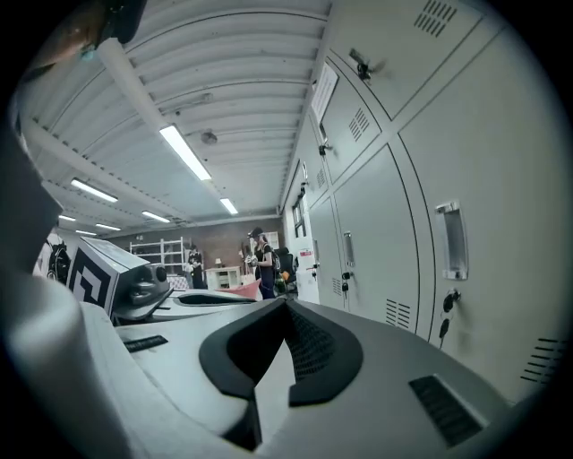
depth of the surface at 312,150
Answer:
23in
Does the surface at 320,121 lie farther from the camera than the surface at 254,123? (Y/N)
Answer:
N
Guess how far the surface at 343,272 is from the lens.
Answer:
17in
how far away is the surface at 257,125 from the camera in this shot
Answer:
62in
How far do you reckon the surface at 254,123 is from the surface at 257,125?
Answer:
2in
distance from camera to the surface at 354,263?
Answer:
15in
For this image, determine the depth of the surface at 336,316.
Answer:
3in
What's the as-the-crow-flies distance from the surface at 336,316 to the surface at 312,150?
Answer:
27in
